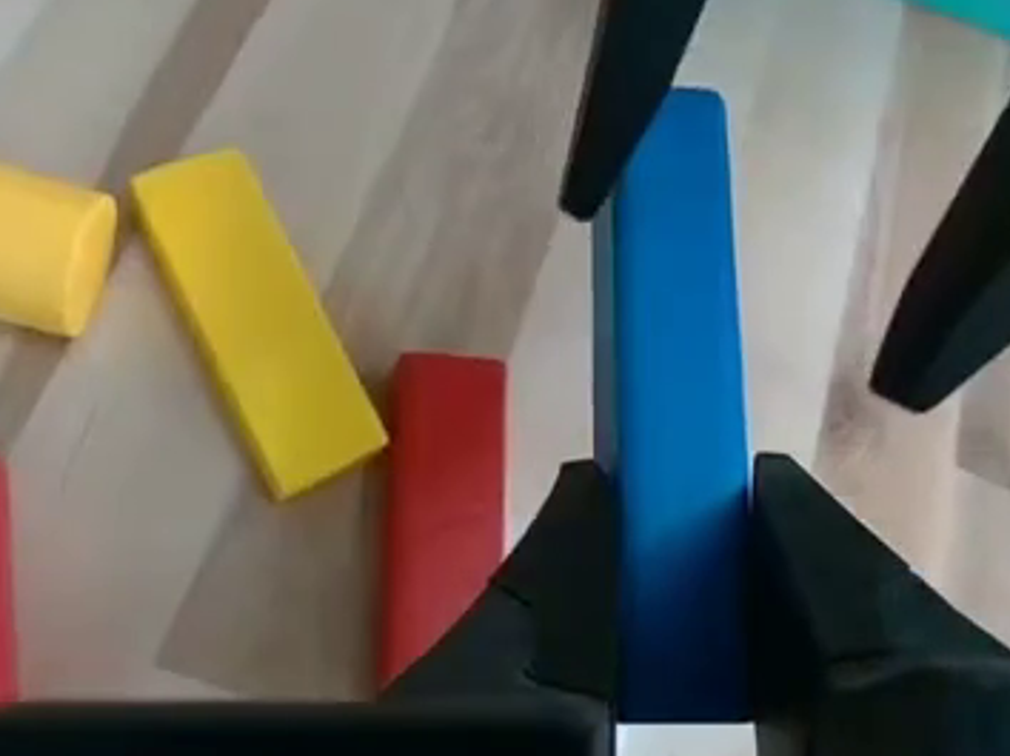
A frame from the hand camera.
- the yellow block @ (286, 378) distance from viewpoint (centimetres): 19
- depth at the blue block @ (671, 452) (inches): 4
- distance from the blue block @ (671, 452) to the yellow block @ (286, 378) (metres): 0.11
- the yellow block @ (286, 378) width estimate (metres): 0.03
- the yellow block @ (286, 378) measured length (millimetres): 75
